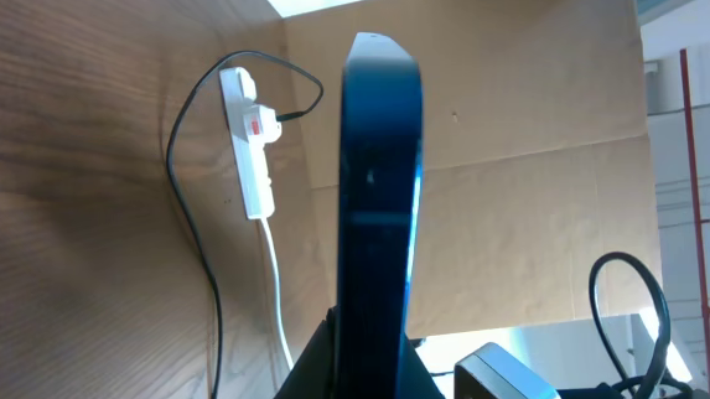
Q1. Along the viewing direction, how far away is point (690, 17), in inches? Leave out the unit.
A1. 83.5

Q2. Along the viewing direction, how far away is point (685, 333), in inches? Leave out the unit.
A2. 108.5

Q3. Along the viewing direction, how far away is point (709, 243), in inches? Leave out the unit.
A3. 104.6

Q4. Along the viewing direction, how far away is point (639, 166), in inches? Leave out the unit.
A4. 33.9

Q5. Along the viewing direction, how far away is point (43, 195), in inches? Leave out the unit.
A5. 9.8

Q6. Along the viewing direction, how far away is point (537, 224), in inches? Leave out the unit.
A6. 36.1

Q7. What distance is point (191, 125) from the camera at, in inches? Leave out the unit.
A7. 17.5

